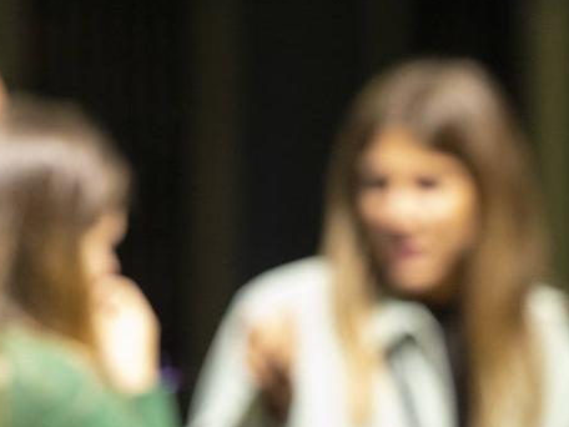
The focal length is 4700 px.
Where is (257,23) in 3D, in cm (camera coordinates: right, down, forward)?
(-11, -76, 1873)

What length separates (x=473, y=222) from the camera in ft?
29.5

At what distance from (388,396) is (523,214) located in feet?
1.46

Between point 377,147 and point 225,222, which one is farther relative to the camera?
point 225,222

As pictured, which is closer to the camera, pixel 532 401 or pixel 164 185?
pixel 532 401

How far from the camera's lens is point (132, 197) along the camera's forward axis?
1786cm

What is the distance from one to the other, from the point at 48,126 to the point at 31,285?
0.36m

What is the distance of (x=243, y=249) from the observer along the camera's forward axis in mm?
18472

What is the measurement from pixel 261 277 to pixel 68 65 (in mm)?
1303

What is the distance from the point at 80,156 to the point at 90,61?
10.8 metres

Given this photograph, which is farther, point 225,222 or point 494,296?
point 225,222

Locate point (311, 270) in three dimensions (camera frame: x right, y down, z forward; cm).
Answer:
(5, 11, 940)

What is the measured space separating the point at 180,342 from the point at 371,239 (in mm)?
9478

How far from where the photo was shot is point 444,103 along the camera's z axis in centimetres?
893

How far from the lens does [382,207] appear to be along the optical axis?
8.93 meters

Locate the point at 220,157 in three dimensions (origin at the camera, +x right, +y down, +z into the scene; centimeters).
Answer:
(-26, -22, 1868)

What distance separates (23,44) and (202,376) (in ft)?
6.28

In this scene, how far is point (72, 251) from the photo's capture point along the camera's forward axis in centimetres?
699

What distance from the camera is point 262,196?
1860cm

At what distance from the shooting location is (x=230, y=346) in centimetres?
938

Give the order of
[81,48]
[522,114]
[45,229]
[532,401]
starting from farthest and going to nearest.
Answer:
[522,114] > [81,48] > [532,401] > [45,229]

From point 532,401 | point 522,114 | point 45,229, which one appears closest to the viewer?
point 45,229

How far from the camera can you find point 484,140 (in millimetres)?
8962
